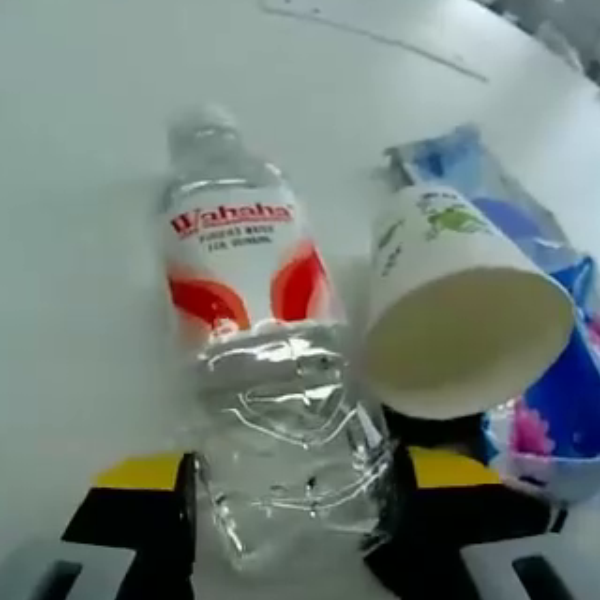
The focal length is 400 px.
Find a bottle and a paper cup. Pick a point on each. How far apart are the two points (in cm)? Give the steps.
Bottle: at (291, 443), depth ≈ 9.7 cm
Paper cup: at (471, 321), depth ≈ 10.8 cm
Difference in the image plane ≈ 6.1 cm
Depth difference = 10.8 - 9.7 = 1.1 cm
Total distance = √(difference in the image plane² + depth difference²) = √(6.1² + 1.1²) = 6.2 cm
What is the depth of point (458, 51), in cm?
43.4
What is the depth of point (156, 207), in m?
0.176
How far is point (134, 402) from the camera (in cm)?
13.2
